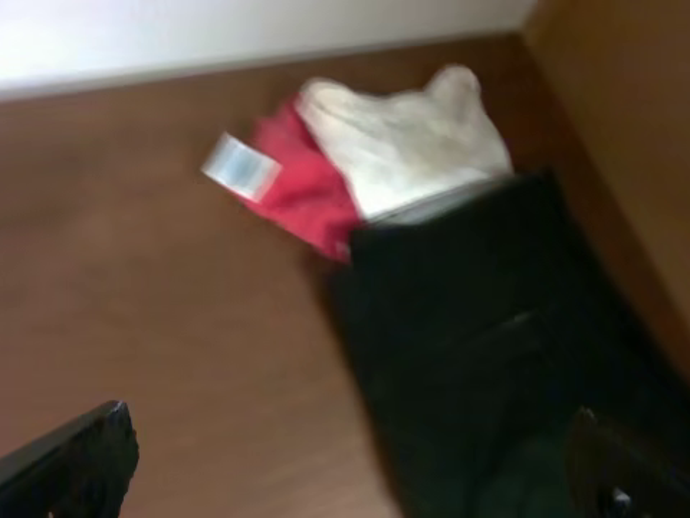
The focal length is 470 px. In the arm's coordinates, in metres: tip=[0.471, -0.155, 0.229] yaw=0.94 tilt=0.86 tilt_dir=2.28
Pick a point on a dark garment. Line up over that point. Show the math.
Dark garment: pixel (495, 337)
Where the gripper would land: (254, 445)
Offset right in the picture ~ 0.170 m
Offset up in the picture ~ 0.079 m
Picture right, in the arm's axes = (cos(yaw), sin(yaw)) = (cos(0.94), sin(0.94)) = (0.590, 0.808)
Picture up, in the arm's axes = (-sin(yaw), cos(yaw)) = (-0.808, 0.590)
Move = offset right * picture right + offset up * picture up = 0.170 * (0.590, 0.808) + 0.079 * (-0.808, 0.590) = (0.036, 0.184) m
New position = tip + move = (0.471, -0.155) + (0.036, 0.184) = (0.507, 0.029) m
Length of the move = sqrt(0.036**2 + 0.184**2) = 0.187 m
Lined up before moving (within 0.02 m)? 0.187 >= 0.02, so no
